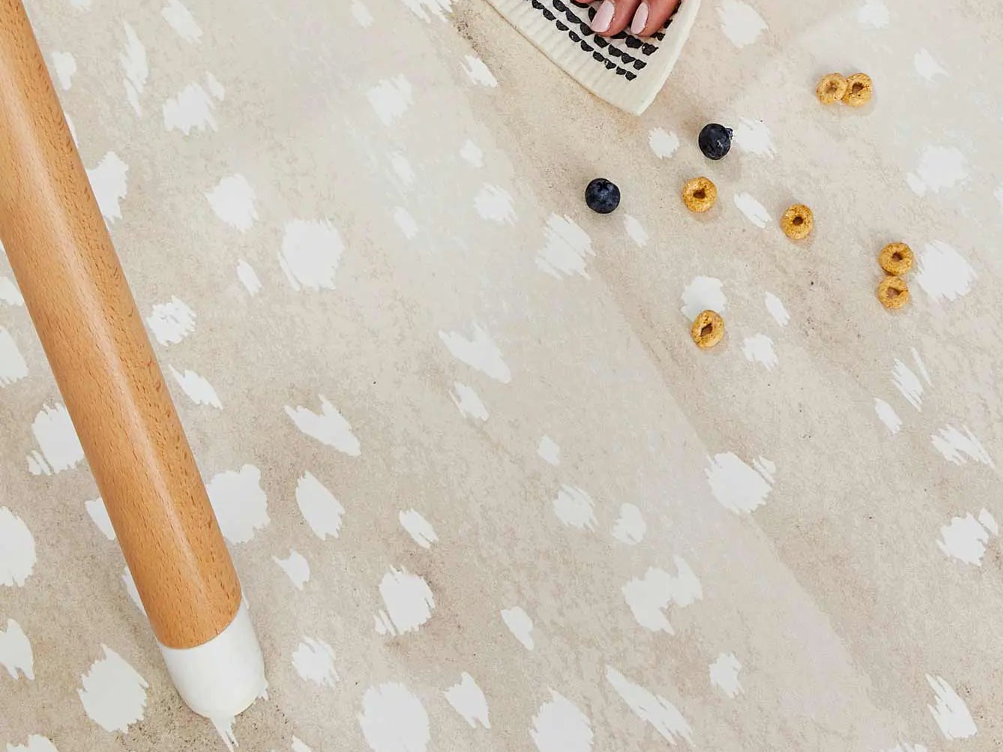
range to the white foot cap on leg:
78 cm.
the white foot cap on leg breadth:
5 cm.
